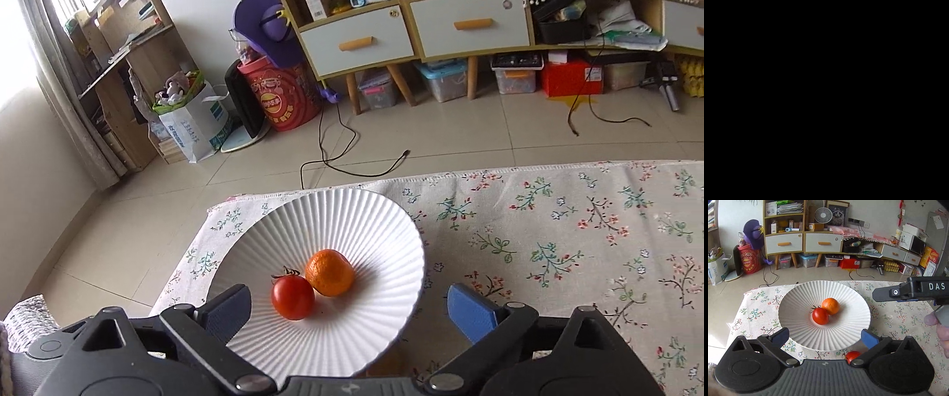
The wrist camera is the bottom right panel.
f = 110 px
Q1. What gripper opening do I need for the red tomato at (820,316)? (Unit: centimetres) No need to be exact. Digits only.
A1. 4

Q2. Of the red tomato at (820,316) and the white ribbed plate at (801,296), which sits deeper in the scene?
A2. white ribbed plate

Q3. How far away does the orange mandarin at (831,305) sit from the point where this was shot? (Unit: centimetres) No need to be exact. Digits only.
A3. 25

